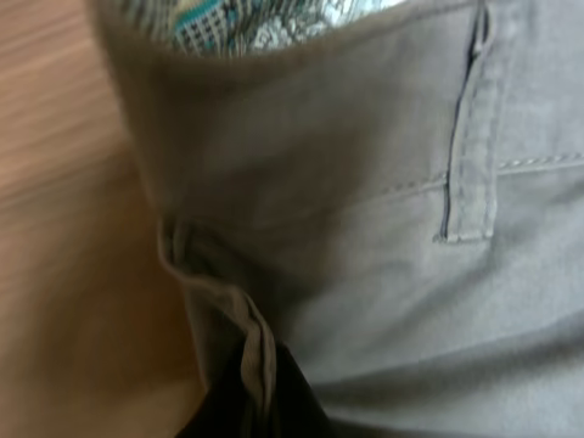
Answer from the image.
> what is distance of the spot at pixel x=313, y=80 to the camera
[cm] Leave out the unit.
9.2
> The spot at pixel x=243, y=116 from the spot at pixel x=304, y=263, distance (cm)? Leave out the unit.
3.8
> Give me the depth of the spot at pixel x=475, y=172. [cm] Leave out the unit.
9.6
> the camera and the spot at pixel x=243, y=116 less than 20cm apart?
yes
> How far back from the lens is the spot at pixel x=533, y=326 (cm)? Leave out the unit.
10.1
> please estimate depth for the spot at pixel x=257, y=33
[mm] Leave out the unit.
89
